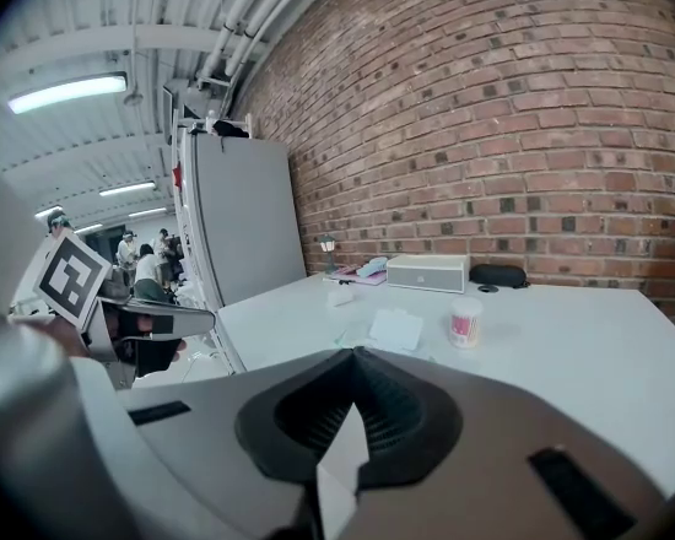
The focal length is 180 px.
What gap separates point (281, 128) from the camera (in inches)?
40.81

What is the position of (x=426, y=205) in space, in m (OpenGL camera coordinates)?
(0.303, 0.219, -0.570)

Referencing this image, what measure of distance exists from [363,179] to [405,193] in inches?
8.00

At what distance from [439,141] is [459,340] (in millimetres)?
582

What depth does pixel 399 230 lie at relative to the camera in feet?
2.209

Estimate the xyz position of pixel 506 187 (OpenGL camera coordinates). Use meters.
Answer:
(0.473, 0.230, -0.375)

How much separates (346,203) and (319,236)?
28.1 centimetres

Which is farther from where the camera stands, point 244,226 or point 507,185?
point 244,226

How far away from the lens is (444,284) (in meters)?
0.467

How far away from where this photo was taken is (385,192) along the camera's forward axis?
0.666 m

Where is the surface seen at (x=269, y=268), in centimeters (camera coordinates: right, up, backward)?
(-36.0, 0.8, -96.0)

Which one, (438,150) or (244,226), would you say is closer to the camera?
(438,150)

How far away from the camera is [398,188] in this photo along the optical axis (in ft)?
2.052

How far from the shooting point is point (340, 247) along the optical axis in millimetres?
936

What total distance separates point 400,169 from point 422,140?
5.09 inches

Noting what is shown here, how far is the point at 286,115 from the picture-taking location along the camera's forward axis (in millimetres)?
969

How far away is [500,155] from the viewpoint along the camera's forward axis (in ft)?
1.173

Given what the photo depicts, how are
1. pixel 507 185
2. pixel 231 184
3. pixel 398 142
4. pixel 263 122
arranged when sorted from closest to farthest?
pixel 507 185, pixel 398 142, pixel 231 184, pixel 263 122

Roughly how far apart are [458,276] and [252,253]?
2.885ft

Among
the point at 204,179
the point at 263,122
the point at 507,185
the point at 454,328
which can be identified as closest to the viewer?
the point at 454,328

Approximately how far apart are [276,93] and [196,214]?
1.063 metres

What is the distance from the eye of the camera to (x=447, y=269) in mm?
453

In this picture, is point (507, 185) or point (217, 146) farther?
point (217, 146)
